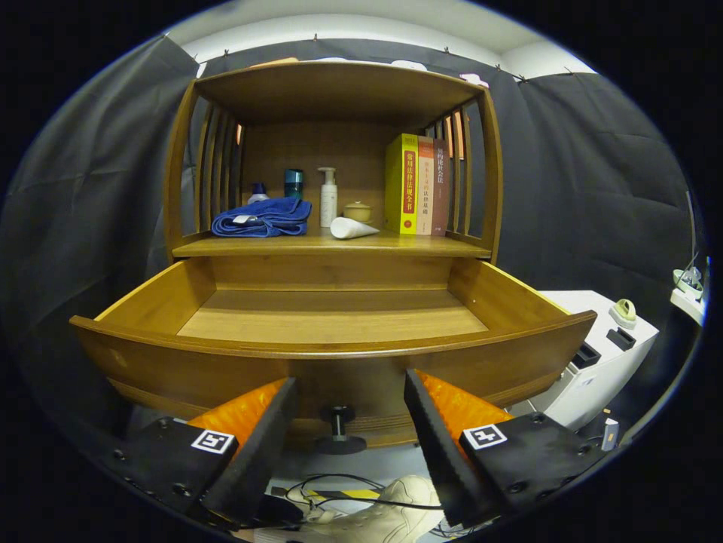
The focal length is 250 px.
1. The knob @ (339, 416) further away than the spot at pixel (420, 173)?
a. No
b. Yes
a.
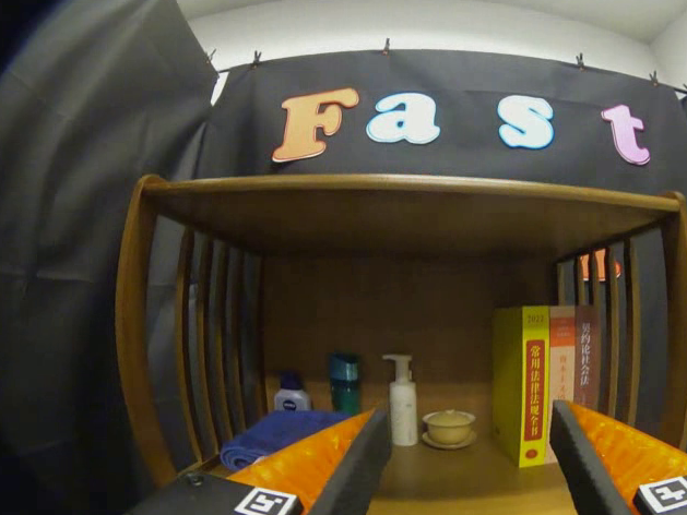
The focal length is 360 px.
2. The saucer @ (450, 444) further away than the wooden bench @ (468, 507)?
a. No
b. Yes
b.
